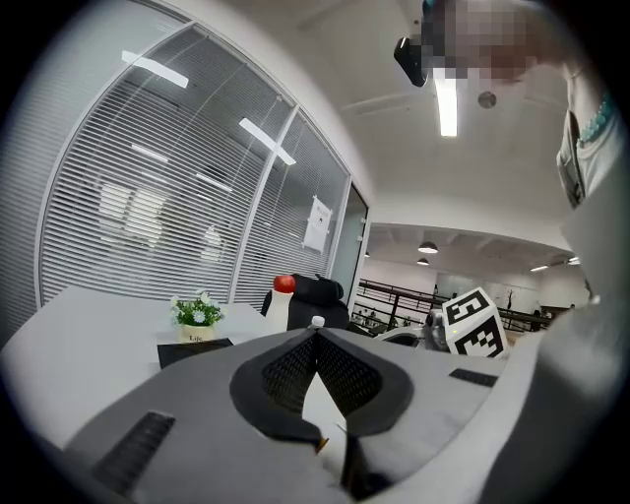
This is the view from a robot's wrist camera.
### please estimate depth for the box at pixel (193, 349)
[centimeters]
26.8 centimeters.

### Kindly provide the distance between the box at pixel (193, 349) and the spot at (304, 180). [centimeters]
Best guess: 137.0 centimeters.

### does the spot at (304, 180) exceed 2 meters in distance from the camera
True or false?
False

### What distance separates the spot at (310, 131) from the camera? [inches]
Close to 48.5 inches.

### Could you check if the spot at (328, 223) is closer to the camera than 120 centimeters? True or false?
False

